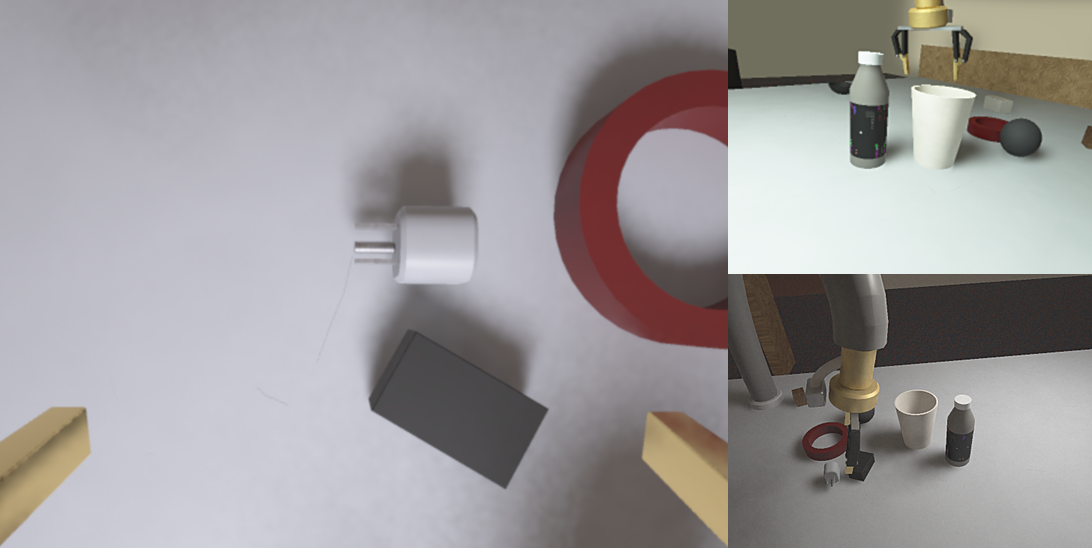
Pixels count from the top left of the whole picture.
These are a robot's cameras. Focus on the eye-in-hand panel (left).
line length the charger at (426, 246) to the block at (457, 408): 0.058 metres
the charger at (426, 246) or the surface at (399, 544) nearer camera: the charger at (426, 246)
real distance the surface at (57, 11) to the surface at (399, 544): 0.256 metres
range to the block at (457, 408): 0.183 metres
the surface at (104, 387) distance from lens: 0.204 metres
